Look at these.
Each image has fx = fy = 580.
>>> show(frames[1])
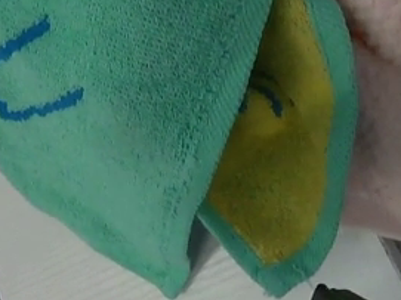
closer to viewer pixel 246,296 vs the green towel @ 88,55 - The green towel @ 88,55.
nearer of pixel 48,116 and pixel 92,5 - Pixel 92,5.
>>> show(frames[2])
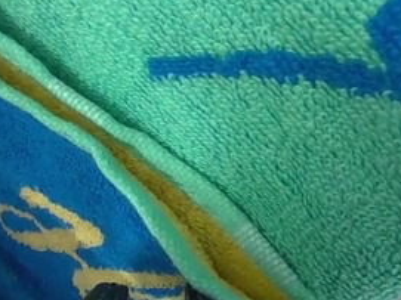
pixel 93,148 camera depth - 0.12 meters.
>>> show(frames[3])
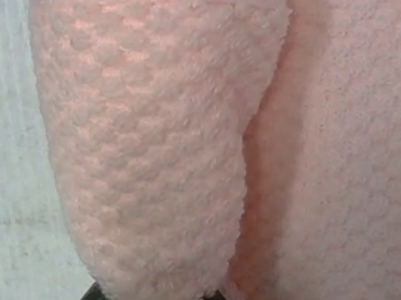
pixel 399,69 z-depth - 0.12 meters.
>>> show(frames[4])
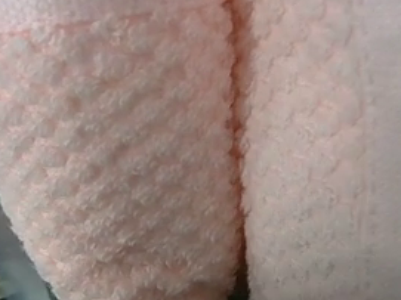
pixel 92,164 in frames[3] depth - 0.11 meters.
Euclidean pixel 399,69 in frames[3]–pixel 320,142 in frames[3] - 0.02 meters.
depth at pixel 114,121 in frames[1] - 0.18 meters.
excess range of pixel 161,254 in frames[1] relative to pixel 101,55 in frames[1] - 0.05 meters.
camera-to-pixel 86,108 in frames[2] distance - 0.12 meters.
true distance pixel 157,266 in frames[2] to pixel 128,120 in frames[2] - 0.04 meters.
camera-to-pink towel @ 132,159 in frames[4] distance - 0.09 meters.
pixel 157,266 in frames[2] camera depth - 0.13 meters.
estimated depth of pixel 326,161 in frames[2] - 0.09 meters.
